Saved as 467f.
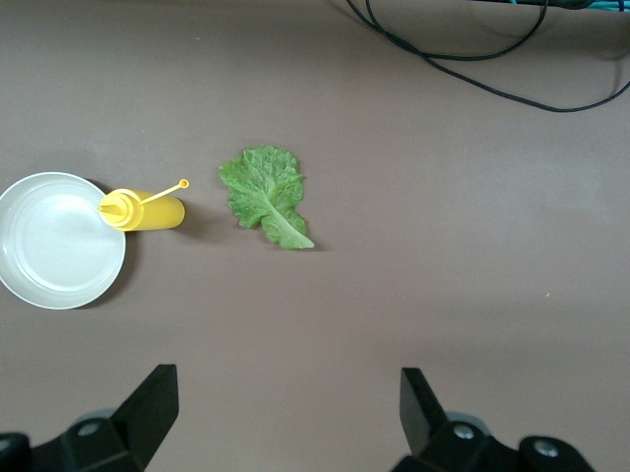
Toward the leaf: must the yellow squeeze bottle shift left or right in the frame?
Right.

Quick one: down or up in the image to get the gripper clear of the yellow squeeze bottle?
Down.

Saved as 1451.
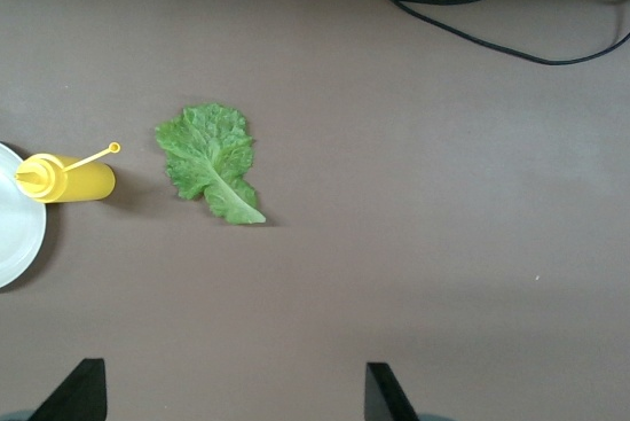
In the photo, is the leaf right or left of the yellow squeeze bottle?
Right.

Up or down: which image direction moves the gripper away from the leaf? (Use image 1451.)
Down.

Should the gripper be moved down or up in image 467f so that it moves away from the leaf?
Down.

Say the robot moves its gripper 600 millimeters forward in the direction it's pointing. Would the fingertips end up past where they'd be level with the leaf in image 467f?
Yes.

